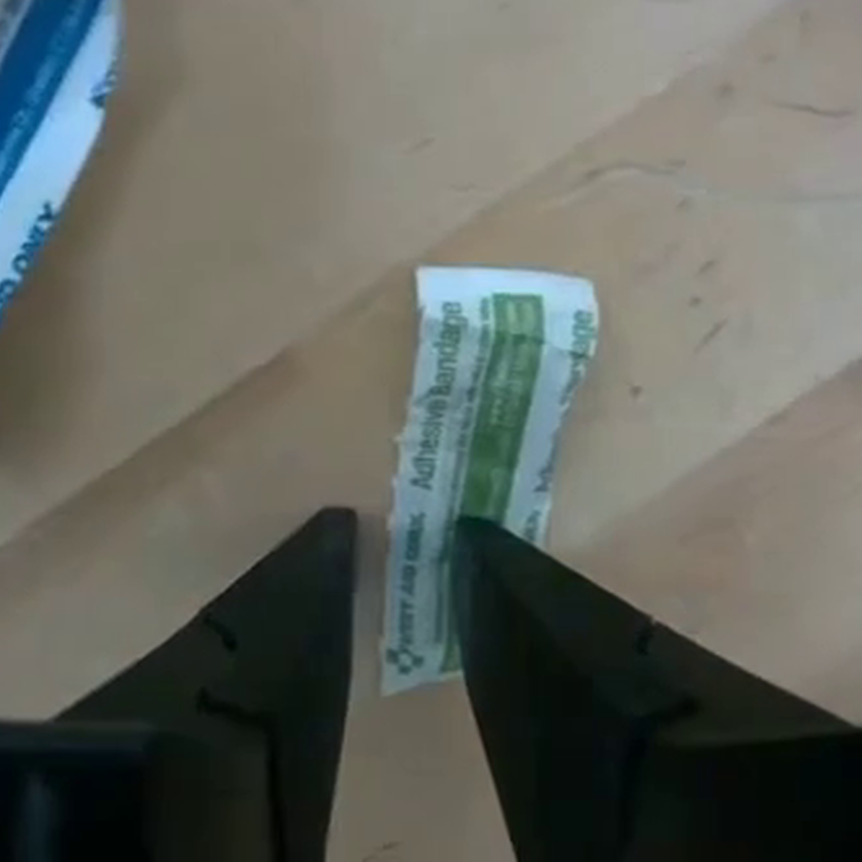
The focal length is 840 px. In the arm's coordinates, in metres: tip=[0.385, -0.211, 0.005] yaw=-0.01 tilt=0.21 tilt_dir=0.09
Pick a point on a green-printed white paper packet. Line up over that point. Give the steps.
Green-printed white paper packet: at (482, 438)
Going straight down, the gripper lands at: (387, 550)
Offset right in the picture ≈ 0.009 m
Offset up in the picture ≈ 0.017 m
Picture right, in the arm's axes = (cos(yaw), sin(yaw)) = (cos(-0.01), sin(-0.01)) = (1.000, -0.010)
Picture up, in the arm's axes = (-sin(yaw), cos(yaw)) = (0.010, 1.000)
Move = offset right × picture right + offset up × picture up = 0.009 × (1.000, -0.010) + 0.017 × (0.010, 1.000) = (0.009, 0.017) m
Target = tip + move = (0.385, -0.211) + (0.009, 0.017) = (0.394, -0.194) m
Distance to move = √(0.009² + 0.017²) = 0.019 m
Lined up before the move (within 0.02 m)? 0.019 < 0.02, so yes
